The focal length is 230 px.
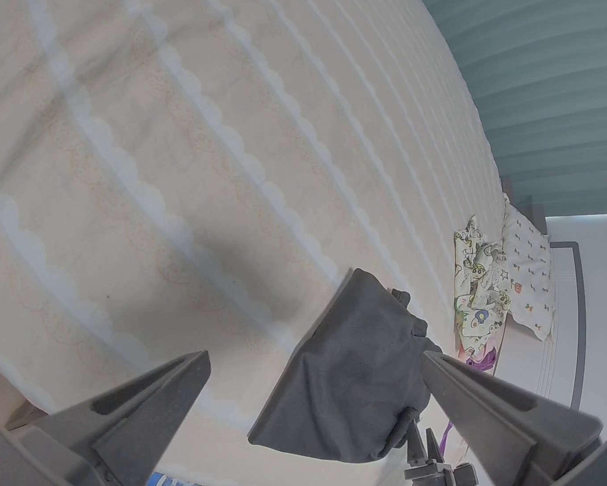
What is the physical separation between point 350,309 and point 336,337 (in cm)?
3.0

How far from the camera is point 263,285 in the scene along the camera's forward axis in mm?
180

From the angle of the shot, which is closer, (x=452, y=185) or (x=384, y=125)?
(x=384, y=125)

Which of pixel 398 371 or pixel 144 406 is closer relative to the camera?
pixel 144 406

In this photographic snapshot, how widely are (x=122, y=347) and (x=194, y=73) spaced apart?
20.3cm

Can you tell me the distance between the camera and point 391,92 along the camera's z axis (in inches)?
12.55

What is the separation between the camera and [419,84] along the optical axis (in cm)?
39.9

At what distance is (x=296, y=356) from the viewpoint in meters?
0.186

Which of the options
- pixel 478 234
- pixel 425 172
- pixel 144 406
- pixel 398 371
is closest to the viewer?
pixel 144 406

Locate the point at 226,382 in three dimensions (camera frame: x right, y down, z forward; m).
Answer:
(-0.059, 0.107, 0.155)

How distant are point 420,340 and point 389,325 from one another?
4.21 inches

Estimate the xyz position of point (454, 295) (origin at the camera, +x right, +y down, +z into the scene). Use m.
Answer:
(0.335, 0.117, 0.443)

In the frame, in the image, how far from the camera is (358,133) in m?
0.259

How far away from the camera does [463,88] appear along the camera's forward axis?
717 millimetres

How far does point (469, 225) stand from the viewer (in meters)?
0.507

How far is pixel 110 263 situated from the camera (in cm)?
11.6

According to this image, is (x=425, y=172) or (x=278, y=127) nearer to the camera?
(x=278, y=127)

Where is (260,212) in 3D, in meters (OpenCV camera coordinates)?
(-0.034, -0.024, 0.181)

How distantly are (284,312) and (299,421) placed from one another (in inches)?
4.20

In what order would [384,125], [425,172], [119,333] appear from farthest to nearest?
[425,172] → [384,125] → [119,333]

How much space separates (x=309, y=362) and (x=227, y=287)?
0.097 metres

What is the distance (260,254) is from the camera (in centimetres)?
18.0

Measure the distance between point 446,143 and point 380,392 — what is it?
529 millimetres
